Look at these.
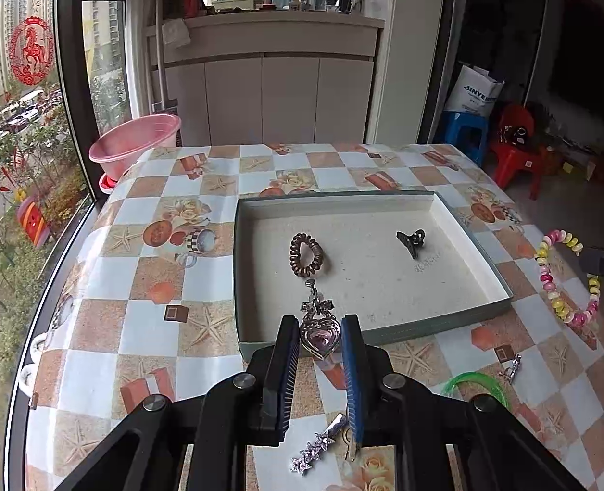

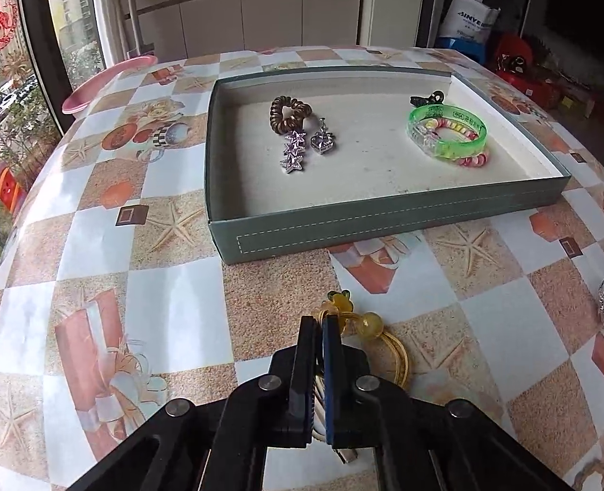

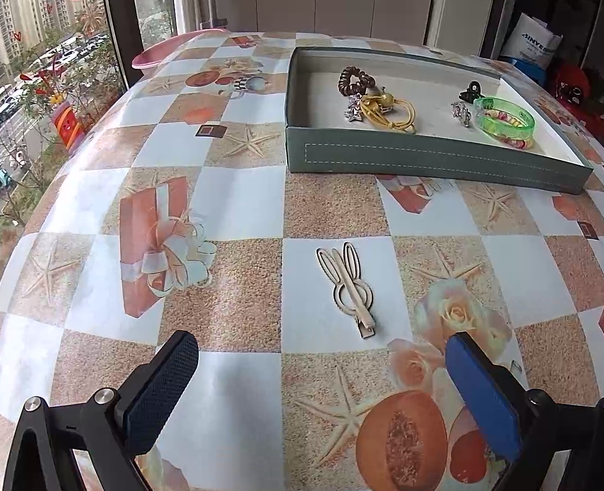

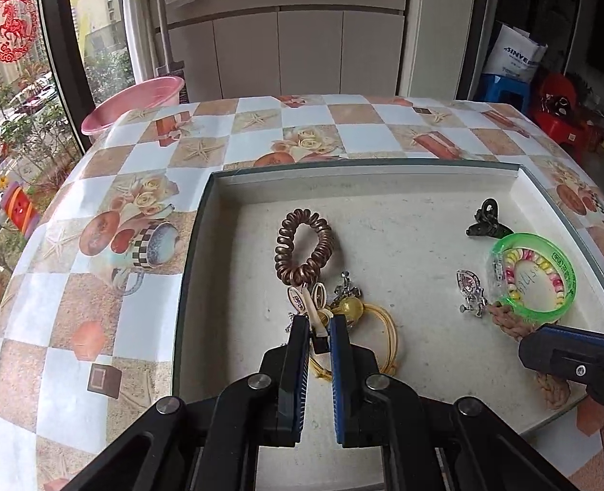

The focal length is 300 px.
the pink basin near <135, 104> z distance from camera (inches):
36.0
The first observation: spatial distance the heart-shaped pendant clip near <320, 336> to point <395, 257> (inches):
9.7
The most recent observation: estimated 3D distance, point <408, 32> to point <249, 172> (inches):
53.1
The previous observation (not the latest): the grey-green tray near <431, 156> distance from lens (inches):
7.3
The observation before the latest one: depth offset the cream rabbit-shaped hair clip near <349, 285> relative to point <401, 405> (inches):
1.5
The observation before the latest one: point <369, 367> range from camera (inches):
4.9
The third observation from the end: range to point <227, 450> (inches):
2.1
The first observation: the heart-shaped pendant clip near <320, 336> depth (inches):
5.1
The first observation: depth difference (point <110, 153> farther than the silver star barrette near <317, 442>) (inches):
32.2
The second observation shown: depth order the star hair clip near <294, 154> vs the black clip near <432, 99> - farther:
black clip
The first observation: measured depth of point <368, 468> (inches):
7.1
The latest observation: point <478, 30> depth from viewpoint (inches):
35.8
